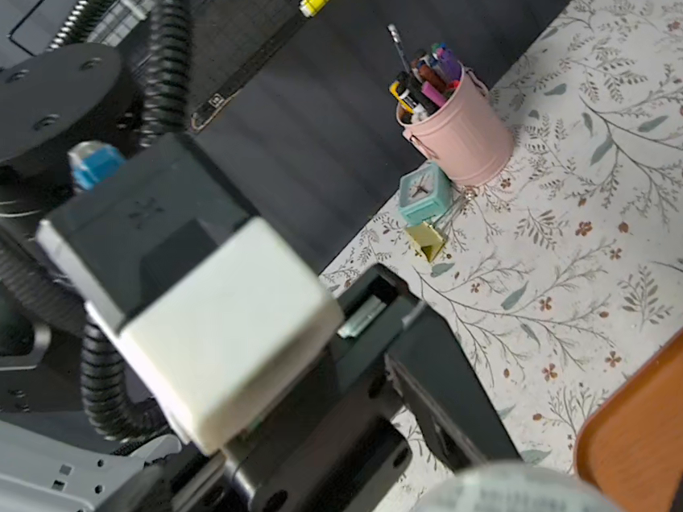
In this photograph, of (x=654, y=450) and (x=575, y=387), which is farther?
(x=575, y=387)

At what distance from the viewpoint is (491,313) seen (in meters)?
0.522

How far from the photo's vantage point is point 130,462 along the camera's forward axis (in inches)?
19.75

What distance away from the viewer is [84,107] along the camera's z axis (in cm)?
16.1

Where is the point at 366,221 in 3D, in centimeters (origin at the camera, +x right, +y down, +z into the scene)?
(4.3, -5.1, 82.4)

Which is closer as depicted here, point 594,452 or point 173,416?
point 173,416

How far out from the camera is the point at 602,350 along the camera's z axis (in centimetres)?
41.9

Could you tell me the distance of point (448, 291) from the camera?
22.85 inches

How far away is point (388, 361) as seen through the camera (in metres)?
0.166

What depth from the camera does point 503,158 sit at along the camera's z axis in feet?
1.996

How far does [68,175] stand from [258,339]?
9.4cm

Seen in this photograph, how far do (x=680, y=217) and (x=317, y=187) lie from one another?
48.4cm

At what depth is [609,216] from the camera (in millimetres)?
472

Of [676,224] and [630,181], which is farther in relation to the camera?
[630,181]

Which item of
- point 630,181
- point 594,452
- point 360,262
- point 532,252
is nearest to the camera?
point 594,452

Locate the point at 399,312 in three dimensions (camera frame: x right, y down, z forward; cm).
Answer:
(1.9, 1.6, 17.0)

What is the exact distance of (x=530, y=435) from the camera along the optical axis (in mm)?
433

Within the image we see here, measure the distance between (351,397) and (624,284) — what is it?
0.355 m

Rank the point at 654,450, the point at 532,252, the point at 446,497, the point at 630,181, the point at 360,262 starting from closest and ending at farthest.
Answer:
1. the point at 446,497
2. the point at 654,450
3. the point at 630,181
4. the point at 532,252
5. the point at 360,262

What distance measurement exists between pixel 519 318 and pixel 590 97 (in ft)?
0.854

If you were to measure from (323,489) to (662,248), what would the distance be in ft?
1.220

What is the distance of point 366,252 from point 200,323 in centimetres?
63.3

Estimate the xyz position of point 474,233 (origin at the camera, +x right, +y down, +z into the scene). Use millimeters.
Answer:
(152, -25, 594)
